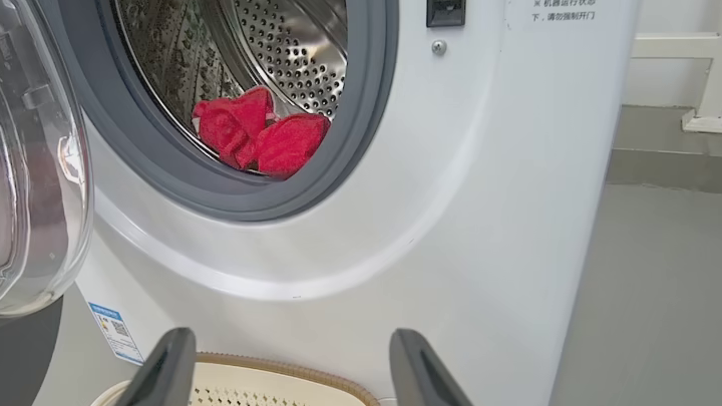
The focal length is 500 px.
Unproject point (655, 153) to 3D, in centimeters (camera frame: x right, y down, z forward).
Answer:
(48.9, -7.8, 93.1)

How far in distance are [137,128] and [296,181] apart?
18.8 cm

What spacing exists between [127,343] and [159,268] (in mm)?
207

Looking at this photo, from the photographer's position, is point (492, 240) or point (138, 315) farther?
point (138, 315)

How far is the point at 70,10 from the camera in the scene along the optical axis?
41.2cm

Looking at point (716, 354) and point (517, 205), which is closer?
point (517, 205)

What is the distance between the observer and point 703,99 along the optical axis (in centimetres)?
96.7

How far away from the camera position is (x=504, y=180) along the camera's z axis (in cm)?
31.3

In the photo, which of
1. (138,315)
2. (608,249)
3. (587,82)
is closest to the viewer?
(587,82)

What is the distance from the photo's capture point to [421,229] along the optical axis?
0.353 m

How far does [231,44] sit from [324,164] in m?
0.351

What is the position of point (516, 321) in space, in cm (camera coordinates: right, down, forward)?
(10.7, 8.3, 35.6)

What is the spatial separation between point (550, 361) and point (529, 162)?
150mm

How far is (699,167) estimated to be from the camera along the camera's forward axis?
91.5cm

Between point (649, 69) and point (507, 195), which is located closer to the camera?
point (507, 195)

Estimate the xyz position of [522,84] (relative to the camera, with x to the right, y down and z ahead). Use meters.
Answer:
(0.083, -0.061, 0.286)

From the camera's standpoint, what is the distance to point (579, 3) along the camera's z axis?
0.260 meters

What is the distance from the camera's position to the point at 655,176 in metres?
0.945

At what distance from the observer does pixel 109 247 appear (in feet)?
1.695

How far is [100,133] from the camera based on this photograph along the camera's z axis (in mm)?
456

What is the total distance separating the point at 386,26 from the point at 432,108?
5.7cm

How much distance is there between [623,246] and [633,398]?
11.92 inches

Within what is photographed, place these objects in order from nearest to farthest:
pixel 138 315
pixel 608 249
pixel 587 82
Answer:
pixel 587 82 → pixel 138 315 → pixel 608 249
